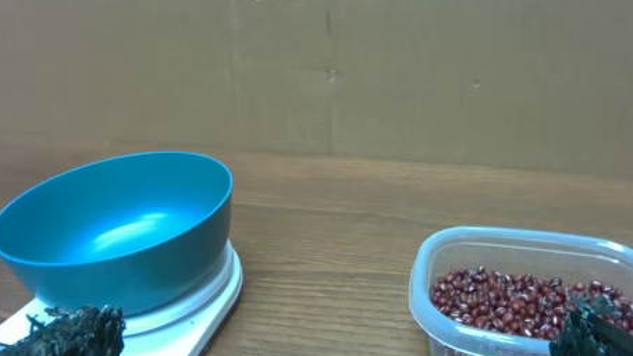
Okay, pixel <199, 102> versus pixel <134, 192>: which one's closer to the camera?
pixel <134, 192>
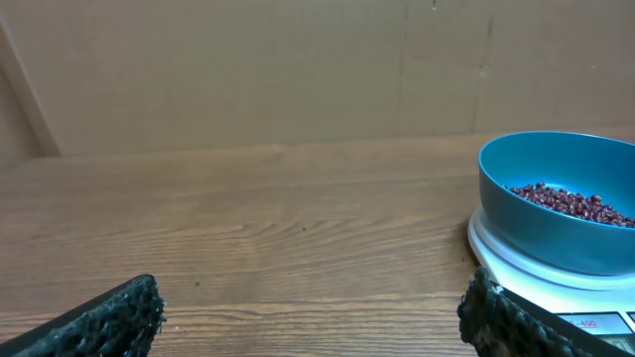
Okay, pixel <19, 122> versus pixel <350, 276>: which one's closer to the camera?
pixel <350, 276>
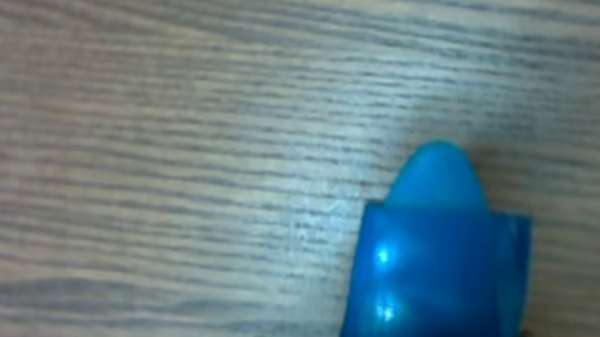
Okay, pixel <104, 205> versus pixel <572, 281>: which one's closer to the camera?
pixel <572, 281>
